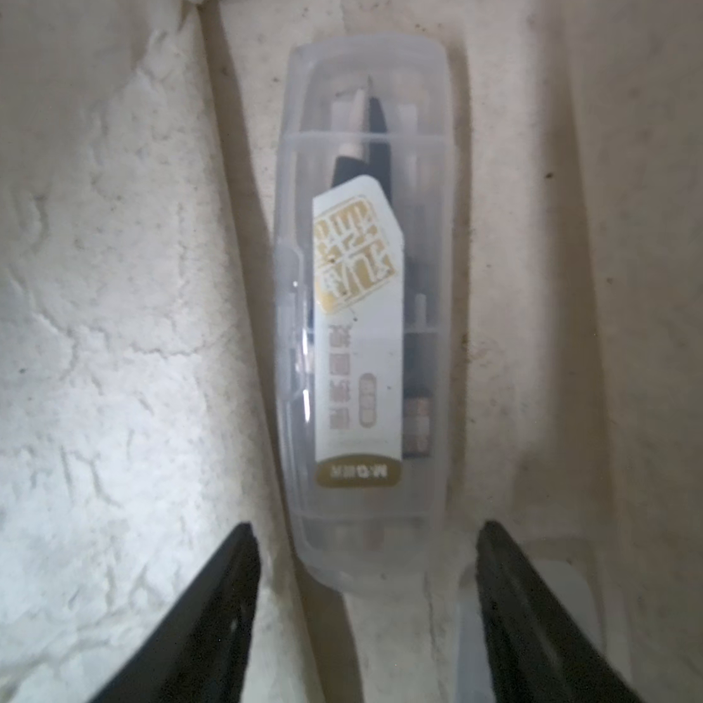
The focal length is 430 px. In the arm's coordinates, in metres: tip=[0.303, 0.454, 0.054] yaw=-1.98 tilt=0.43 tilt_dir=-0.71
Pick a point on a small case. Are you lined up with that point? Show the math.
Small case: at (355, 318)
Going straight down, the gripper lands at: (359, 496)
Error right in the picture ≈ -0.004 m
Error up in the picture ≈ 0.049 m
Picture right, in the arm's axes = (cos(yaw), sin(yaw)) = (cos(-1.98), sin(-1.98)) = (-0.398, -0.917)
Picture up, in the arm's axes = (-sin(yaw), cos(yaw)) = (0.917, -0.398)
Move = error right * picture right + error up * picture up = -0.004 * (-0.398, -0.917) + 0.049 * (0.917, -0.398) = (0.047, -0.016) m
Target = tip + move = (0.303, 0.454) + (0.047, -0.016) = (0.350, 0.438) m
Distance to move = sqrt(0.047^2 + (-0.016)^2) = 0.050 m
Lined up (within 0.02 m)? 0.050 >= 0.02, so no
